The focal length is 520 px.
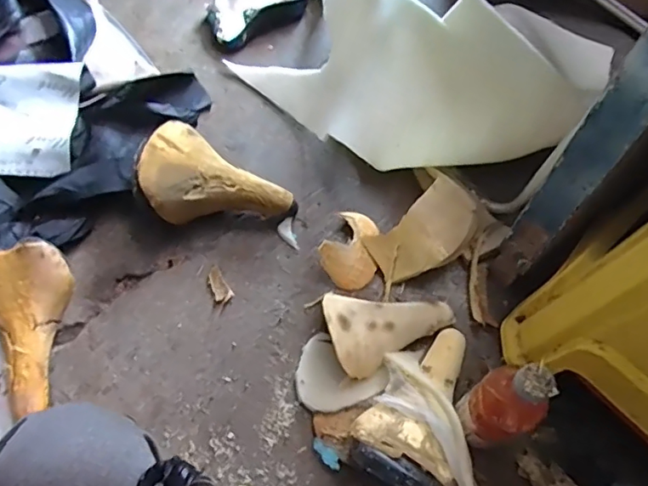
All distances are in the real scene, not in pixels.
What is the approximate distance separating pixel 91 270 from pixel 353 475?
47.9cm

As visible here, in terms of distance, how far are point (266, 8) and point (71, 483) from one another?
896 mm

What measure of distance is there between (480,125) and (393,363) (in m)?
0.365

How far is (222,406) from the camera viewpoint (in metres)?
0.694

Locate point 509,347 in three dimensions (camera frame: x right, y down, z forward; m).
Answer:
(0.256, 0.144, 0.720)

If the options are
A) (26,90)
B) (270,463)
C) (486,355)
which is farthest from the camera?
(26,90)

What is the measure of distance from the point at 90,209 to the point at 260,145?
0.953 feet

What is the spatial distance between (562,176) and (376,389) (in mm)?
346

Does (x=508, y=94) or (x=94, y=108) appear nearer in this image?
(x=508, y=94)

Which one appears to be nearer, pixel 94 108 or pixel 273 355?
pixel 273 355

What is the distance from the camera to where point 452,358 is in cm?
69.4

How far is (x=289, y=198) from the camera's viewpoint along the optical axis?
798 millimetres

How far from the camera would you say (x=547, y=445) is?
0.661 m

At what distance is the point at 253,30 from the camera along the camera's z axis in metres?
0.978

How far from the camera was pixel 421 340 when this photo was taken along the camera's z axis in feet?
2.373

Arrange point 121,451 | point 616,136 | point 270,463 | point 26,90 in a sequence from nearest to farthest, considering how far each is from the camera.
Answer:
point 121,451
point 616,136
point 270,463
point 26,90

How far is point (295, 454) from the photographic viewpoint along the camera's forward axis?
668 mm

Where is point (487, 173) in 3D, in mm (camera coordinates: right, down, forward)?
(263, -111, 838)

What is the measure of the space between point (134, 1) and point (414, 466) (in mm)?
987

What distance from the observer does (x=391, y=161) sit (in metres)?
0.780

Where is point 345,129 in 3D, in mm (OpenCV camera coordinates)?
(33, -172, 792)

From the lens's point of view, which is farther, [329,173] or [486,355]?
[329,173]

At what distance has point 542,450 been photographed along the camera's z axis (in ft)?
2.176
